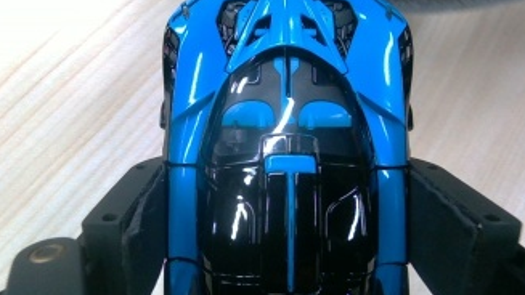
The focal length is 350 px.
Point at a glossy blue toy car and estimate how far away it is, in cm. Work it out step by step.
Position in the image: (288, 48)
Edge pixels: (164, 157), (406, 157)
Apparent size = 406 - 164 = 242 px
Actual size ≈ 5.7 cm
Distance from the camera = focal length · actual size / apparent size = 350 · 5.7 / 242 = 8.2 cm
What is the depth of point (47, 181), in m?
0.155
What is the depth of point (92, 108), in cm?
16.5
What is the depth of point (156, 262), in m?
0.078
